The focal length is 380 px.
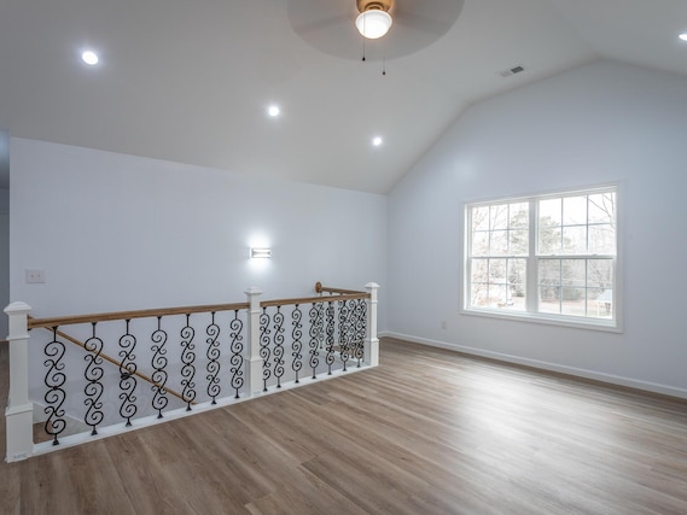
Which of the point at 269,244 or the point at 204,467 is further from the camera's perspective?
the point at 269,244

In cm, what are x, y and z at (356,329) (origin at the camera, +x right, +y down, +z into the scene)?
(19, 102, 533)

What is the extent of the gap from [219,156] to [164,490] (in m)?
3.67

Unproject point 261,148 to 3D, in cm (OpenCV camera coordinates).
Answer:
(-107, -141, 489)

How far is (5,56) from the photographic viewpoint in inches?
119

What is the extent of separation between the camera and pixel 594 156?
14.5 ft

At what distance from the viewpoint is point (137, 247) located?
427 cm

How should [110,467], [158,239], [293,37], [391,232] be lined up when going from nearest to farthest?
[110,467] → [293,37] → [158,239] → [391,232]

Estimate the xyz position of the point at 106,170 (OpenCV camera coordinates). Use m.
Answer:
(-2.60, -0.95, 4.11)

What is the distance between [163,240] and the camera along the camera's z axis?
14.6 ft

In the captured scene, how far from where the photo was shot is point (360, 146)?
5492 millimetres

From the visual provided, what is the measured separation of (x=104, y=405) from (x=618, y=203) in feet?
20.0

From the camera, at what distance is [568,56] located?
423 cm

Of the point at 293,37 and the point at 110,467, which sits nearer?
the point at 110,467

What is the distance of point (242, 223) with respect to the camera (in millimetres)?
5133

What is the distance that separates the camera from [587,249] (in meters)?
4.55

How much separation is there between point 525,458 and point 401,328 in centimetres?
393

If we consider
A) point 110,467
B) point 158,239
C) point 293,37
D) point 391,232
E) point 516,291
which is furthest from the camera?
point 391,232

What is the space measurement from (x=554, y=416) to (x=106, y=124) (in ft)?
16.8

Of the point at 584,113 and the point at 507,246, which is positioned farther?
the point at 507,246

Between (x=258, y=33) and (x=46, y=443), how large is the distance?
3775mm

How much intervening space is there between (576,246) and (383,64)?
10.4ft

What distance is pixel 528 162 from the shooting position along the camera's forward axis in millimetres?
4977
